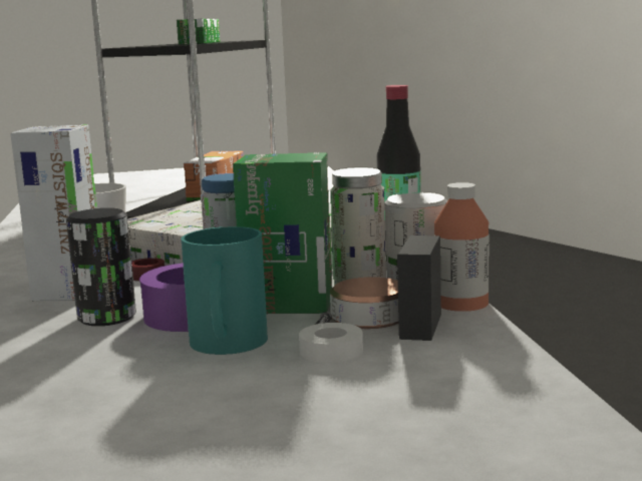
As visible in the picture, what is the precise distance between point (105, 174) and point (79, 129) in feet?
3.326

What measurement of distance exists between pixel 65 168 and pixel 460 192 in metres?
0.461

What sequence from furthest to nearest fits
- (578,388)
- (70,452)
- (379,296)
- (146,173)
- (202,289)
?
(146,173) → (379,296) → (202,289) → (578,388) → (70,452)

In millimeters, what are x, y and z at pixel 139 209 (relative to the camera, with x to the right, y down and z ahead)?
(-317, -54, 1548)

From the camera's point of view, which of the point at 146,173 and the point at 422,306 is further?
the point at 146,173

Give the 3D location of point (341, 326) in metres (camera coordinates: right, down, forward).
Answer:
(0.021, 0.086, 0.888)

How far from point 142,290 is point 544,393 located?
44.7 centimetres

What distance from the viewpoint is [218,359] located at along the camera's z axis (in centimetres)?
86.5

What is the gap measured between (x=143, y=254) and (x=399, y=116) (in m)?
0.398

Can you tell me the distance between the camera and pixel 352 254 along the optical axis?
1.025m

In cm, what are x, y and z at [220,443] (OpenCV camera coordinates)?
(-7.8, 15.8, 68.8)

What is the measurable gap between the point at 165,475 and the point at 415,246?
1.234ft

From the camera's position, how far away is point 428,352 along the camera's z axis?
2.822 feet

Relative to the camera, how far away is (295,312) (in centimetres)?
99.2

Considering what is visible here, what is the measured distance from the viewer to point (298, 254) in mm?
976

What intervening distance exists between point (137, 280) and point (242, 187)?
0.870 feet

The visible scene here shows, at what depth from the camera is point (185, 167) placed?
159.2cm

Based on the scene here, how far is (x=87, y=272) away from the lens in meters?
0.961

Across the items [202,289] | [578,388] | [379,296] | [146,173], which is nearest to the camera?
[578,388]

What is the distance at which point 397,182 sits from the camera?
119.3 centimetres

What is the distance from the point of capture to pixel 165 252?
3.928ft

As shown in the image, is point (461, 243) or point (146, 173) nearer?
point (461, 243)

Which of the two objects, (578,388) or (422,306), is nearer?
(578,388)
